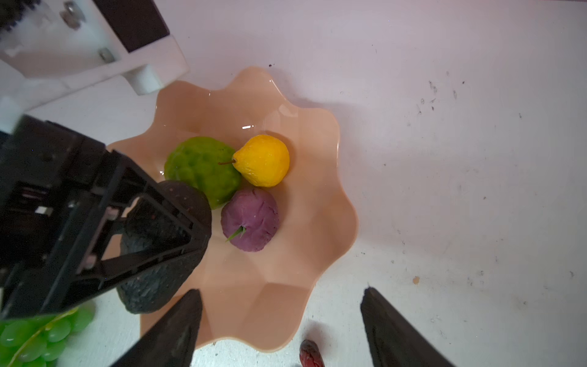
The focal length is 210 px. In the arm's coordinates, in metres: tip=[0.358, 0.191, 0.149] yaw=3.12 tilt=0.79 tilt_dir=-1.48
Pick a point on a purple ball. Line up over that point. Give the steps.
Purple ball: at (249, 212)
Spot straight below the gripper: (292, 277)
Gap right in the image ≈ -0.036 m
Gap up in the image ≈ 0.052 m
Image right, in the arm's axes = (cos(yaw), sin(yaw)) = (cos(3.12), sin(3.12)) = (-1.000, 0.022)
Image up, in the arm's axes = (-sin(yaw), cos(yaw)) = (-0.022, -1.000)
Move = gap right × image right + gap up × image up = -0.036 × (-1.000, 0.022) + 0.052 × (-0.022, -1.000) = (0.035, -0.053) m
Target = tip + move = (0.358, 0.191) + (0.035, -0.053) = (0.393, 0.138) m
Distance to move = √(0.035² + (-0.053)²) = 0.064 m
Lined up to begin with (within 0.02 m)? 0.064 ≥ 0.02, so no
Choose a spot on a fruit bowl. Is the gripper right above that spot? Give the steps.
Fruit bowl: at (255, 287)
Spot straight below the gripper: (292, 277)
Gap right in the image ≈ -0.036 m
Gap up in the image ≈ -0.010 m
Image right, in the arm's axes = (cos(yaw), sin(yaw)) = (cos(3.12), sin(3.12)) = (-1.000, 0.022)
Image up, in the arm's axes = (-sin(yaw), cos(yaw)) = (-0.022, -1.000)
Move = gap right × image right + gap up × image up = -0.036 × (-1.000, 0.022) + (-0.010) × (-0.022, -1.000) = (0.036, 0.009) m
Target = tip + move = (0.358, 0.191) + (0.036, 0.009) = (0.394, 0.200) m
Distance to move = √(0.036² + 0.009²) = 0.037 m
Lined up (within 0.02 m)? 0.037 ≥ 0.02, so no
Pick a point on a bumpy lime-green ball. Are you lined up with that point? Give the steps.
Bumpy lime-green ball: at (192, 166)
Spot straight below the gripper: (292, 277)
Gap right in the image ≈ -0.087 m
Gap up in the image ≈ 0.090 m
Image right, in the arm's axes = (cos(yaw), sin(yaw)) = (cos(3.12), sin(3.12)) = (-1.000, 0.022)
Image up, in the arm's axes = (-sin(yaw), cos(yaw)) = (-0.022, -1.000)
Move = gap right × image right + gap up × image up = -0.087 × (-1.000, 0.022) + 0.090 × (-0.022, -1.000) = (0.085, -0.092) m
Target = tip + move = (0.358, 0.191) + (0.085, -0.092) = (0.443, 0.099) m
Distance to move = √(0.085² + (-0.092)²) = 0.125 m
Lined up (within 0.02 m)? 0.125 ≥ 0.02, so no
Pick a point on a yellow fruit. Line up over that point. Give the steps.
Yellow fruit: at (261, 159)
Spot straight below the gripper: (292, 277)
Gap right in the image ≈ -0.025 m
Gap up in the image ≈ 0.097 m
Image right, in the arm's axes = (cos(yaw), sin(yaw)) = (cos(3.12), sin(3.12)) = (-1.000, 0.022)
Image up, in the arm's axes = (-sin(yaw), cos(yaw)) = (-0.022, -1.000)
Move = gap right × image right + gap up × image up = -0.025 × (-1.000, 0.022) + 0.097 × (-0.022, -1.000) = (0.023, -0.098) m
Target = tip + move = (0.358, 0.191) + (0.023, -0.098) = (0.381, 0.093) m
Distance to move = √(0.023² + (-0.098)²) = 0.101 m
Lined up to begin with (within 0.02 m)? 0.101 ≥ 0.02, so no
